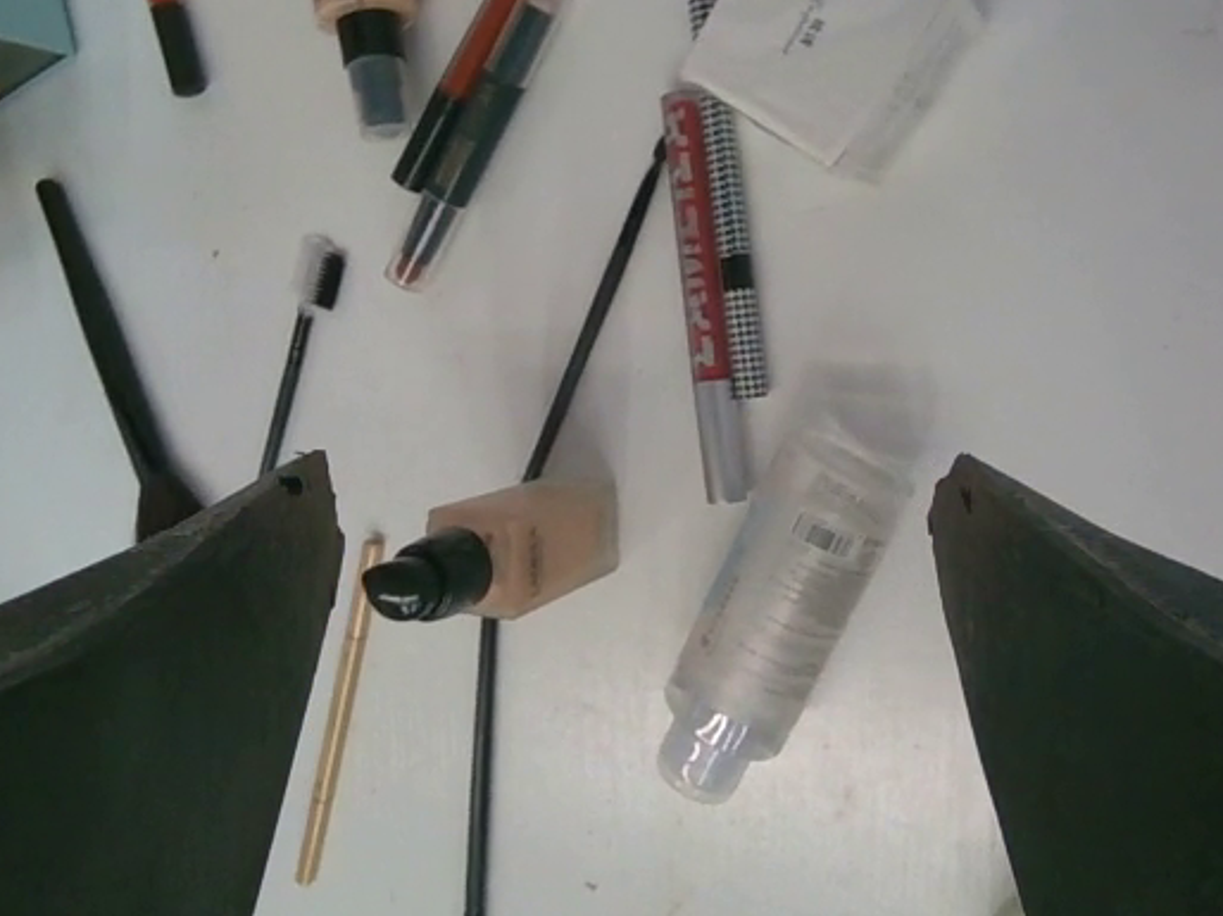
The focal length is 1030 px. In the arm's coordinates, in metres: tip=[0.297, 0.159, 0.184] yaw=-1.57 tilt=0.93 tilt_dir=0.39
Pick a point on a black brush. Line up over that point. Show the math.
Black brush: pixel (93, 320)
Where the gripper would land: (905, 378)
Offset right in the image ~ -0.358 m
Offset up in the image ~ 0.014 m
Image right, in the arm's axes = (cos(yaw), sin(yaw)) = (cos(-1.57), sin(-1.57)) = (0.001, -1.000)
Image up, in the arm's axes = (-sin(yaw), cos(yaw)) = (1.000, 0.001)
Move = offset right * image right + offset up * image up = -0.358 * (0.001, -1.000) + 0.014 * (1.000, 0.001) = (0.014, 0.358) m
Goal = tip + move = (0.297, 0.159) + (0.014, 0.358) = (0.311, 0.517) m
Distance to move = sqrt(0.014**2 + 0.358**2) = 0.358 m
Lined up before the move (within 0.02 m)? 0.358 >= 0.02, so no
